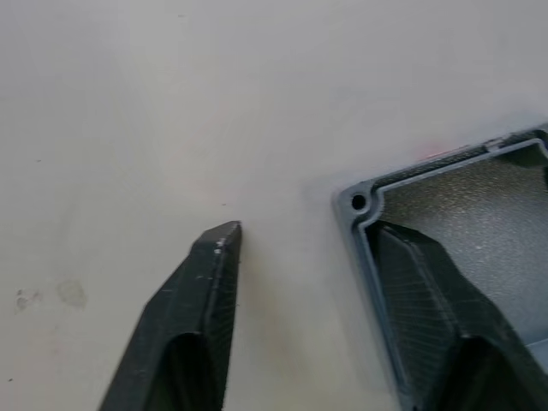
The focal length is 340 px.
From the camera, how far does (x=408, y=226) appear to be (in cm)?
9.8

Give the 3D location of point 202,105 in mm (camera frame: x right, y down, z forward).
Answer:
(-21, -31, 101)

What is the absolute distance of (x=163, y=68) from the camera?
0.101 meters

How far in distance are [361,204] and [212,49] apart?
0.063 metres

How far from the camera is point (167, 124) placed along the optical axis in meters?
0.102

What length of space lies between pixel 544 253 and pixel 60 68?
0.156 meters

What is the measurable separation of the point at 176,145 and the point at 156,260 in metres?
0.036

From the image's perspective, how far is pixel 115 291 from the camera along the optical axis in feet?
0.345

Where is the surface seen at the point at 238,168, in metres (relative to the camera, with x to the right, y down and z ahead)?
(-0.011, -0.012, 0.103)

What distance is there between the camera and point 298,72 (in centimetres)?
10.1

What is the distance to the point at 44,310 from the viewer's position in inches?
4.18

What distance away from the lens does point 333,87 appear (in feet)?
0.331

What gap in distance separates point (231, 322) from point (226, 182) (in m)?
0.042

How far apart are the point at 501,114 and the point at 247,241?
3.32 inches

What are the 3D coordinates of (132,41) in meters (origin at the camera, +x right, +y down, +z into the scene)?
(-0.042, -0.050, 0.100)

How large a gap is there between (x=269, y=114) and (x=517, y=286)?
3.58 inches

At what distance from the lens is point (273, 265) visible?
10.4 centimetres

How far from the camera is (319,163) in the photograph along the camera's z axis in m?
0.102
